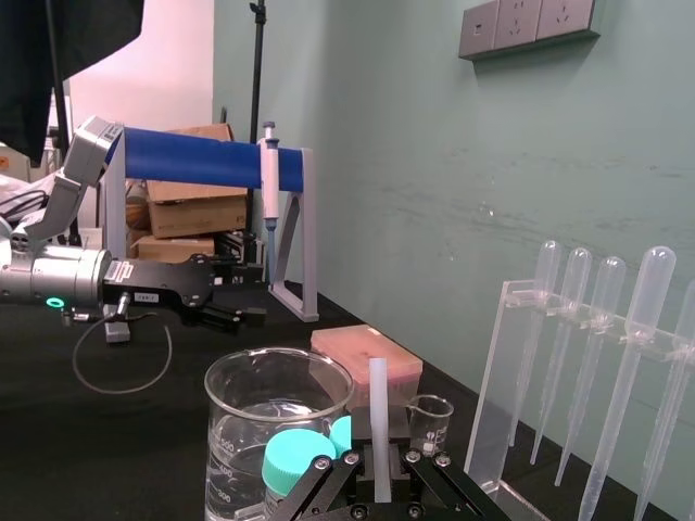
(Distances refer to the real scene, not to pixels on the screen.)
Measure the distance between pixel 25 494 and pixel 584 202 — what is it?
2.493 feet

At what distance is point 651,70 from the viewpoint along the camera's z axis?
1.941ft

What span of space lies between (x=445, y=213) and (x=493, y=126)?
8.04 inches

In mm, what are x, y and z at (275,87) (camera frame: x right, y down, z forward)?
(-305, -718, 1697)

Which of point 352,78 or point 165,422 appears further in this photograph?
point 352,78

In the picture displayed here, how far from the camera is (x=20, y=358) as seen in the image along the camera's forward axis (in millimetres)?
488

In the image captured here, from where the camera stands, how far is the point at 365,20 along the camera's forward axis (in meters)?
1.163

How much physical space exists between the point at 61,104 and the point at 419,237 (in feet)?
2.979

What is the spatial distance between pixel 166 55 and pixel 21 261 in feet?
8.030

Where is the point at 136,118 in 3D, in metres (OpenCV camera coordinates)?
(-1.206, -0.833, 2.375)

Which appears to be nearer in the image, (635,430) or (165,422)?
(165,422)

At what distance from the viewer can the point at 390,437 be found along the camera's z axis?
15.5 cm

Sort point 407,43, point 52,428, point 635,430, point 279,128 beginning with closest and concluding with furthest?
point 52,428 < point 635,430 < point 407,43 < point 279,128

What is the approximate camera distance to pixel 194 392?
0.458 metres

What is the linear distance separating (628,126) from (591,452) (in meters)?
0.494

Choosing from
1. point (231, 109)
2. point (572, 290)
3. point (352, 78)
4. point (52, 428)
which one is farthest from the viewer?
point (231, 109)

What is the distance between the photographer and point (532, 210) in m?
0.757

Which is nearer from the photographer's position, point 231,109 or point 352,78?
point 352,78

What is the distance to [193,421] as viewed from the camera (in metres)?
0.408

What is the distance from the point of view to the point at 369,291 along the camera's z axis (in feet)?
3.932

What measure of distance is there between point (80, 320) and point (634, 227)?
719mm

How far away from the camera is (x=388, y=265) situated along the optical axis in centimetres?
112.4

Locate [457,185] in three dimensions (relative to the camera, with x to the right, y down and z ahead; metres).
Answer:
(0.224, -0.175, 0.905)
